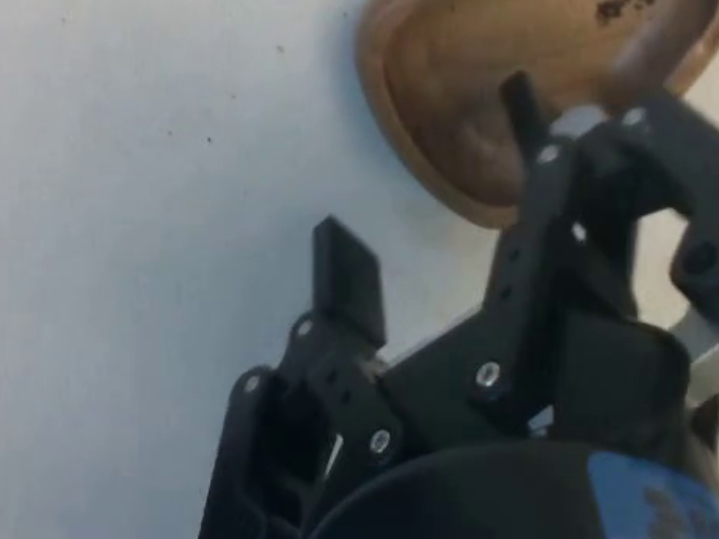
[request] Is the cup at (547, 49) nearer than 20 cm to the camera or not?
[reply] no
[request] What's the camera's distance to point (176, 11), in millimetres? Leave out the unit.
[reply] 276
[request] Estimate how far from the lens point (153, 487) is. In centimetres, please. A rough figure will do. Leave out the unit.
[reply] 38
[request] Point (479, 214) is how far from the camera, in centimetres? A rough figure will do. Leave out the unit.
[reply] 28
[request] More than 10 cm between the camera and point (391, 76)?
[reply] yes
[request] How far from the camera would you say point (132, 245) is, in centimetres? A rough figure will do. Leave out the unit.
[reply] 32
